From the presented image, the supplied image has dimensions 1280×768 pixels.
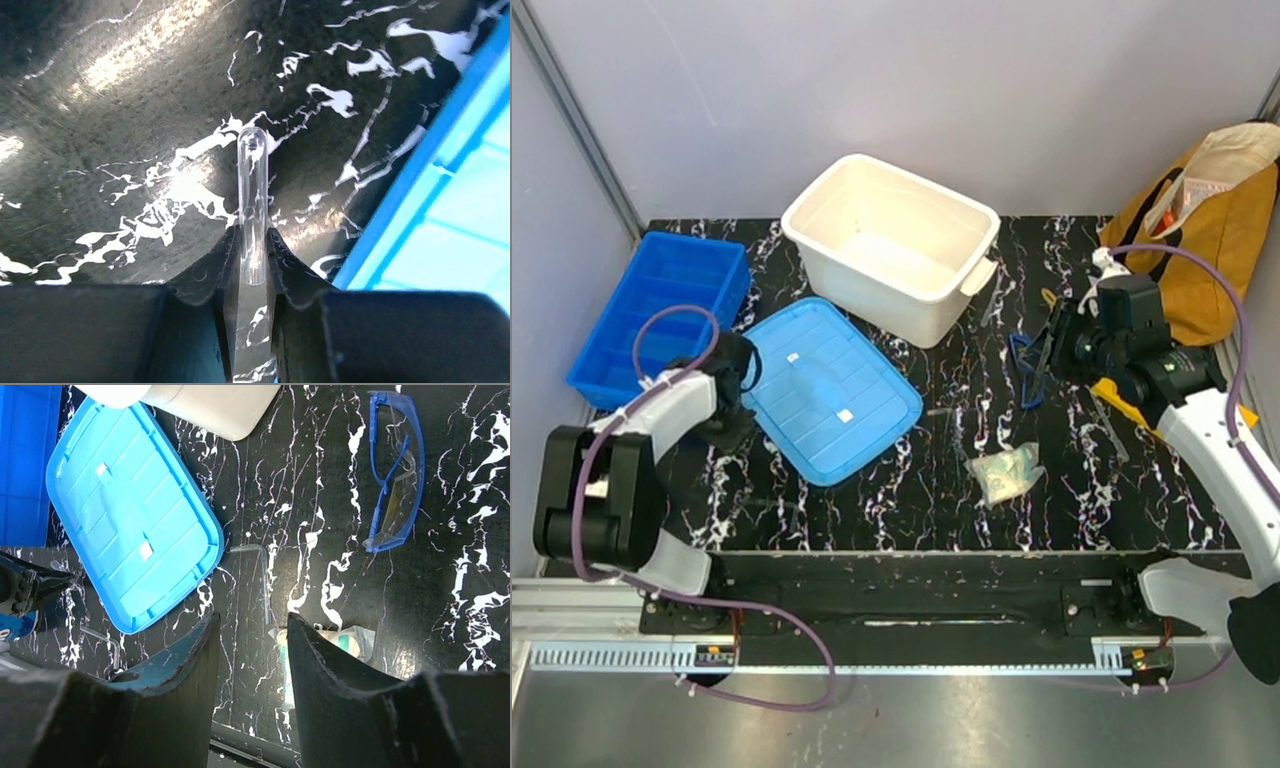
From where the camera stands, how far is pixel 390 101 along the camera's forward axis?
13.3 cm

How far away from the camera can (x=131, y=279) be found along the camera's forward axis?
0.179 m

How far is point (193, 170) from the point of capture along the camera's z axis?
14.8 centimetres

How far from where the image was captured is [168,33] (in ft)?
0.398

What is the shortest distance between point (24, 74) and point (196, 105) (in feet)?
0.237

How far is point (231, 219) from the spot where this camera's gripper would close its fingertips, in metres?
0.017

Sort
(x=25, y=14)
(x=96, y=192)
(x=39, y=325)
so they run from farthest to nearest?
(x=96, y=192) > (x=25, y=14) > (x=39, y=325)

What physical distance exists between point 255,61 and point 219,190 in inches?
2.41

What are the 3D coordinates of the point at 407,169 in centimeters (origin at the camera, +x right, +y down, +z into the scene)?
(6.8, -1.1, 14.0)

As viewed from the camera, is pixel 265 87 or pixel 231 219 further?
pixel 231 219

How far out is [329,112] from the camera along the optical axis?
5.32 inches

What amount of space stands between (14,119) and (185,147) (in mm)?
76

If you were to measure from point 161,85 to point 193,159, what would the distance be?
0.035 meters

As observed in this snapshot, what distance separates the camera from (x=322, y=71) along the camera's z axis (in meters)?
0.128

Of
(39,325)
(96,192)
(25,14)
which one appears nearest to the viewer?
(39,325)

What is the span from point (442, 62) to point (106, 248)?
18.4 centimetres

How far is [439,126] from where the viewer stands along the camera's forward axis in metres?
0.129

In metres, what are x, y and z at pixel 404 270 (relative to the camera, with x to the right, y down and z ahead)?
(0.080, 0.041, 0.166)

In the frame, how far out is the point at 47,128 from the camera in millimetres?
139

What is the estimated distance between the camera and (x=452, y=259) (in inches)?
6.37

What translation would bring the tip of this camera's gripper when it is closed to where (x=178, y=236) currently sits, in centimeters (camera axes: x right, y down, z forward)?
(-3.9, 0.3, 1.6)

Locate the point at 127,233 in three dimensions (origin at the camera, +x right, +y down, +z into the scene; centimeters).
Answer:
(-6.8, 2.1, 16.5)

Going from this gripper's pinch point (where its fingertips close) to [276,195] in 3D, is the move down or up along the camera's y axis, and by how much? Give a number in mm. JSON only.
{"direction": "up", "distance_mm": 19}

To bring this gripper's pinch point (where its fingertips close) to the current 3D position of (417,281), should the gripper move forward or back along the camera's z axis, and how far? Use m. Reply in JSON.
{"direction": "forward", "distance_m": 0.020}

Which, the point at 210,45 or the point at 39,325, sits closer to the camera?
the point at 39,325

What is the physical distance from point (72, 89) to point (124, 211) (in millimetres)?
61
